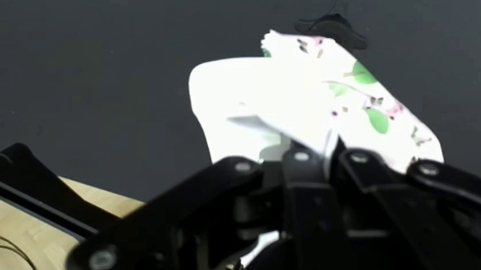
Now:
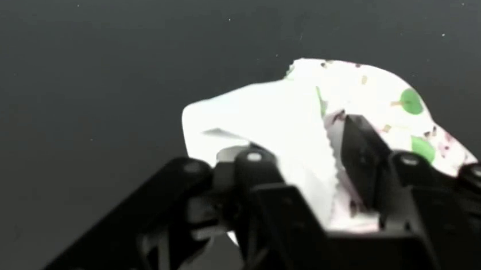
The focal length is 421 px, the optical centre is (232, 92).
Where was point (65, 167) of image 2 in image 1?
[86, 74]
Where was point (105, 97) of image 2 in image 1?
[128, 13]
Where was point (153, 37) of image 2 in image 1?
out of view
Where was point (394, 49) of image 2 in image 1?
out of view
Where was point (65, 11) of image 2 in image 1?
out of view
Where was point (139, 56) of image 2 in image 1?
out of view
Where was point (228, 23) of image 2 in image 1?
out of view
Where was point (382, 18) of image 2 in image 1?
out of view
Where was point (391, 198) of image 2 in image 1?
on the gripper
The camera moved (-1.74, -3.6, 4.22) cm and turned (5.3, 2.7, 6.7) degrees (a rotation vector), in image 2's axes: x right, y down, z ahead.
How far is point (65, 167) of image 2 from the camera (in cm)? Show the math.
Same point in image 1: (86, 74)
Lens distortion: small
Corrected for the turn = (86, 74) rotated by (-5.3, -2.7, -6.7) degrees = (64, 132)
Parallax in y = 132 - 167 = -35 px
Pixels from centre = 132 - 92 = 40 px
Depth = (focal length * move down - pixels from centre * move ahead) / parallax = (421 * (-3.6) - 40 * 4.22) / (-35) = (-1515.6 - 168.8) / (-35) = -1684.4 / (-35) = 48.1 cm
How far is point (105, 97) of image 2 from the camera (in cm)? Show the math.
Same point in image 1: (128, 13)
Lens distortion: small
Corrected for the turn = (128, 13) rotated by (-5.3, -2.7, -6.7) degrees = (102, 66)
Parallax in y = 66 - 97 = -31 px
Pixels from centre = 66 - 92 = -26 px
Depth = (focal length * move down - pixels from centre * move ahead) / parallax = (421 * (-3.6) - (-26) * 4.22) / (-31) = (-1515.6 - (-109.72)) / (-31) = -1405.88 / (-31) = 45.4 cm
